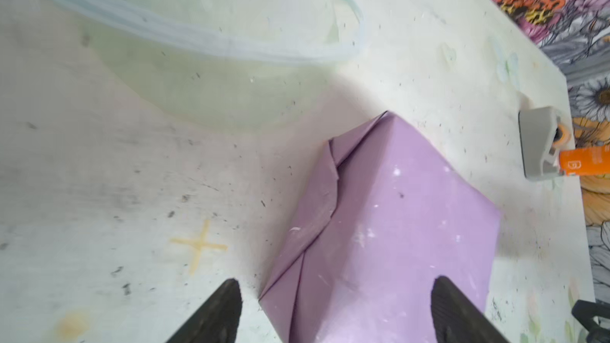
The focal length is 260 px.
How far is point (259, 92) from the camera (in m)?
0.21
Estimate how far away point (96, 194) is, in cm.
14.4
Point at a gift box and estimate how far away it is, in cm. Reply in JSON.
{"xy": [391, 223], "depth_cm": 16.2}
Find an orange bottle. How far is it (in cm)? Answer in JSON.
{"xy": [601, 159], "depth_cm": 50.3}
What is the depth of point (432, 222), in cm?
18.0
